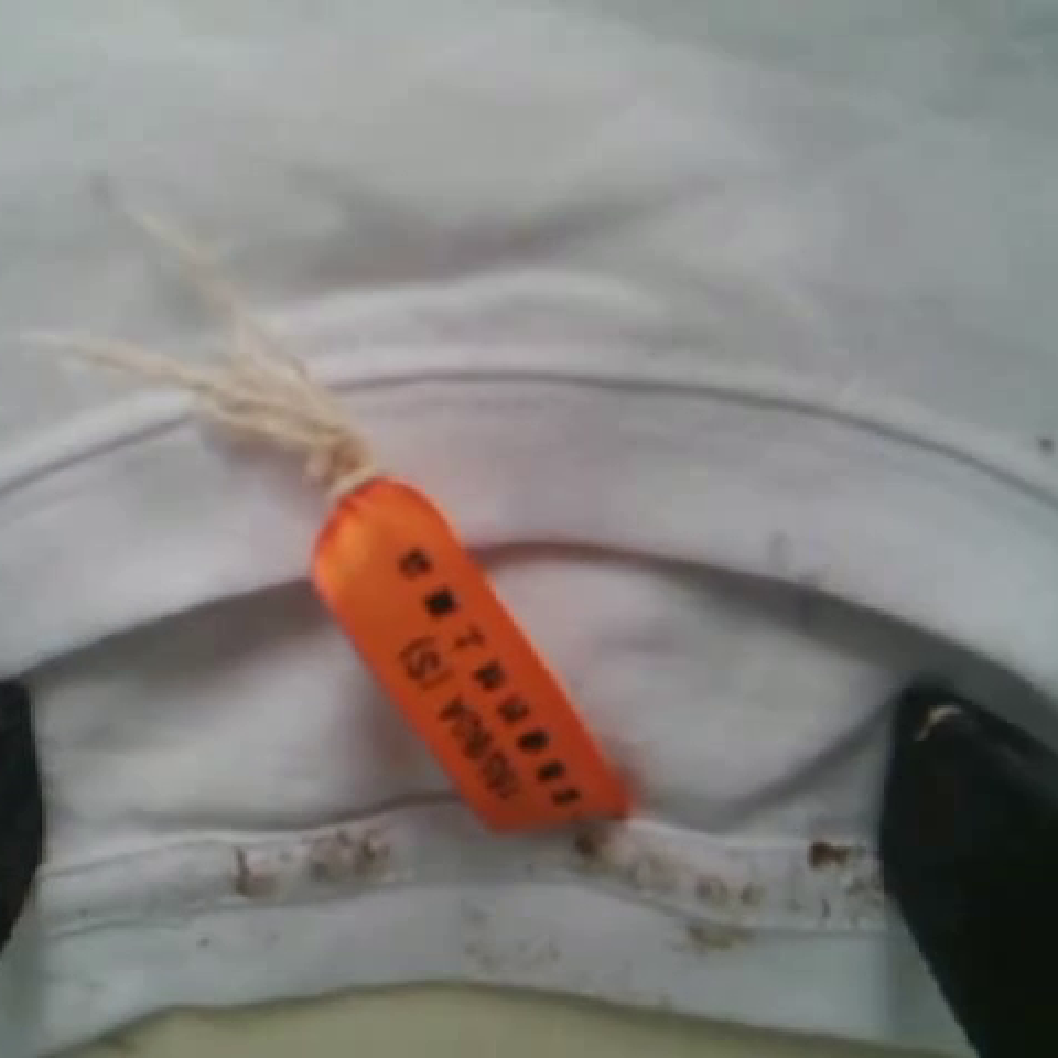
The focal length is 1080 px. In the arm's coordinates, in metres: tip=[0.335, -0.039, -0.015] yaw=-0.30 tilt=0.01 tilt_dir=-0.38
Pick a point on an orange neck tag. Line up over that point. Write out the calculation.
Orange neck tag: pixel (461, 664)
Going straight down, the gripper lands at: (471, 769)
Error right in the image ≈ -0.001 m
Error up in the image ≈ 0.022 m
Image right, in the arm's axes = (cos(yaw), sin(yaw)) = (cos(-0.30), sin(-0.30)) = (0.955, -0.296)
Image up, in the arm's axes = (-sin(yaw), cos(yaw)) = (0.296, 0.955)
Move = error right × image right + error up × image up = -0.001 × (0.955, -0.296) + 0.022 × (0.296, 0.955) = (0.006, 0.021) m
New position = tip + move = (0.335, -0.039) + (0.006, 0.021) = (0.341, -0.018) m
Distance to move = √(0.006² + 0.021²) = 0.022 m
Lined up to begin with (within 0.02 m)? 0.022 ≥ 0.02, so no
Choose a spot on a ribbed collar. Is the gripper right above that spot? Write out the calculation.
Ribbed collar: pixel (638, 452)
Going straight down, the gripper lands at: (471, 769)
Error right in the image ≈ 0.017 m
Error up in the image ≈ 0.037 m
Image right, in the arm's axes = (cos(yaw), sin(yaw)) = (cos(-0.30), sin(-0.30)) = (0.955, -0.296)
Image up, in the arm's axes = (-sin(yaw), cos(yaw)) = (0.296, 0.955)
Move = error right × image right + error up × image up = 0.017 × (0.955, -0.296) + 0.037 × (0.296, 0.955) = (0.027, 0.030) m
New position = tip + move = (0.335, -0.039) + (0.027, 0.030) = (0.362, -0.009) m
Distance to move = √(0.027² + 0.030²) = 0.040 m
Lined up (within 0.02 m)? 0.040 ≥ 0.02, so no
